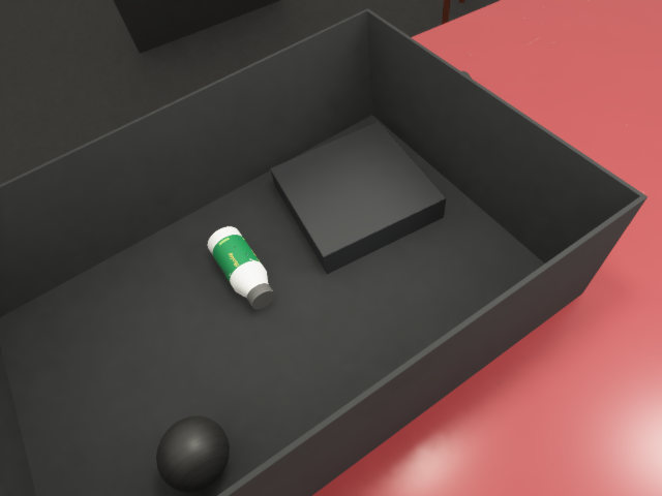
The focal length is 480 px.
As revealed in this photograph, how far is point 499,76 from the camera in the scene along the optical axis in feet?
2.496

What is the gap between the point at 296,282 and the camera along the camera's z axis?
58.4 cm

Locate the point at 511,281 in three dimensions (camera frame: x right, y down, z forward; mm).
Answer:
(210, 39, 552)

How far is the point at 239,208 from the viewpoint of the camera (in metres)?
0.663

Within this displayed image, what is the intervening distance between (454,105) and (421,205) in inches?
4.75

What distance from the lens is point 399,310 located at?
548 millimetres

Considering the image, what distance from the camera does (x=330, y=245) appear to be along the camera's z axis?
561mm

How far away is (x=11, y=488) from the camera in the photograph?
0.450 meters

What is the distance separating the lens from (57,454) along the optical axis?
0.499 metres

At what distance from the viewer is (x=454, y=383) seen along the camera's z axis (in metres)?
0.474

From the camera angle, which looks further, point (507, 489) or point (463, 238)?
point (463, 238)

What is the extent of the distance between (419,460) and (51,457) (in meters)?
0.381

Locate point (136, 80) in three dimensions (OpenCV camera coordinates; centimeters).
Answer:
(-93.3, -80.4, 227.3)

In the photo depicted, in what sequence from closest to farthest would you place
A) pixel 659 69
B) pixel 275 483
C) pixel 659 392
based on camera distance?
pixel 275 483 < pixel 659 392 < pixel 659 69

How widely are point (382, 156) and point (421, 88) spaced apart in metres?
0.098

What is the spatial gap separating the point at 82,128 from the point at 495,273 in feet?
6.888

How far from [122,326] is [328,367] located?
0.260 meters

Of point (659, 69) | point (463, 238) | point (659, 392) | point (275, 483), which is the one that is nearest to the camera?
point (275, 483)

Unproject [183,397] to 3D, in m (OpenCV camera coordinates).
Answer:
(-0.161, 0.163, 0.519)

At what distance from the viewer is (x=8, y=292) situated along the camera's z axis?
1.925ft

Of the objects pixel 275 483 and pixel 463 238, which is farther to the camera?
pixel 463 238

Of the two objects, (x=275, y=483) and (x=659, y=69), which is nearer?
(x=275, y=483)

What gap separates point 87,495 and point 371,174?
475 mm
